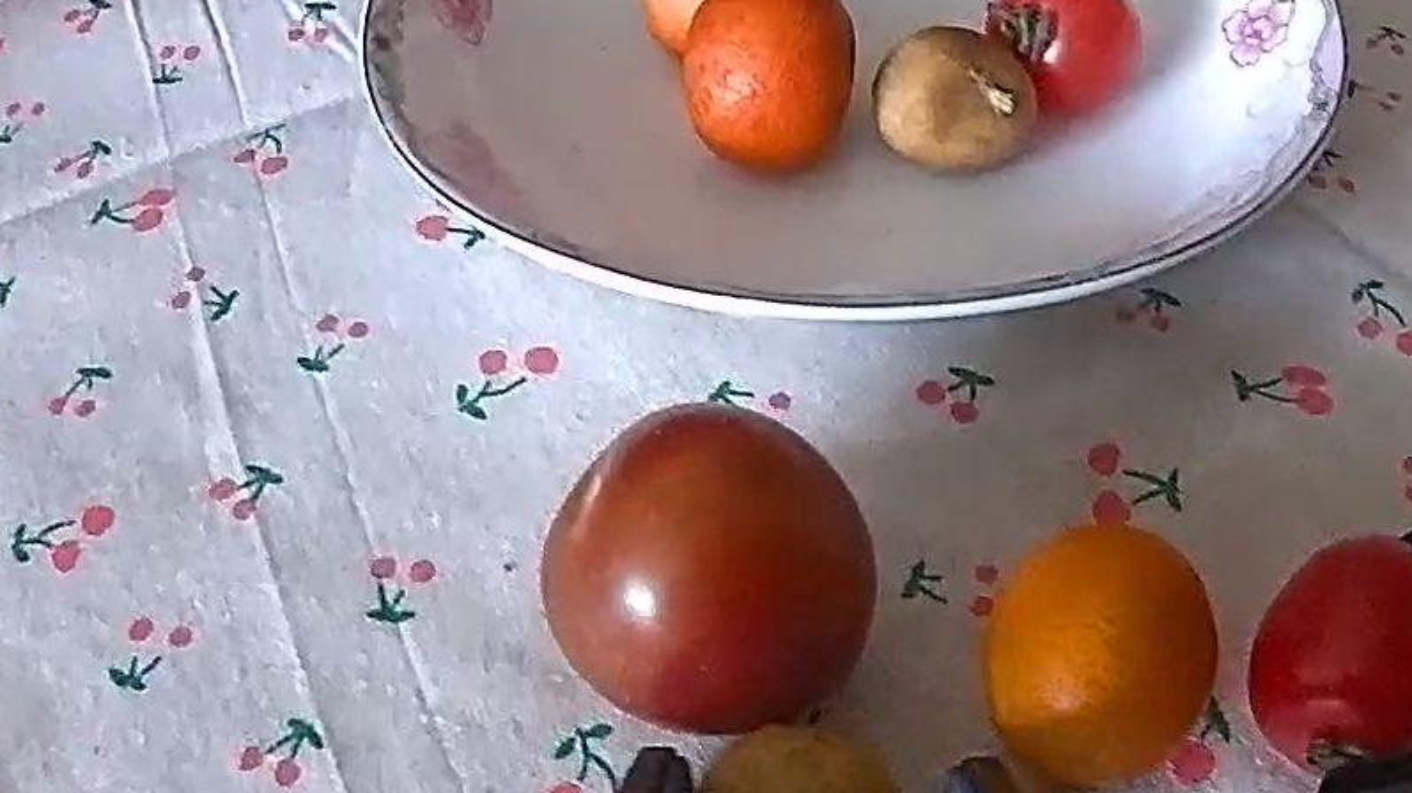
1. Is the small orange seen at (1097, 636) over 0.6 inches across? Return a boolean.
true
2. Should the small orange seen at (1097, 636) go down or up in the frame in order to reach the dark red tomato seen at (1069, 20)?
up
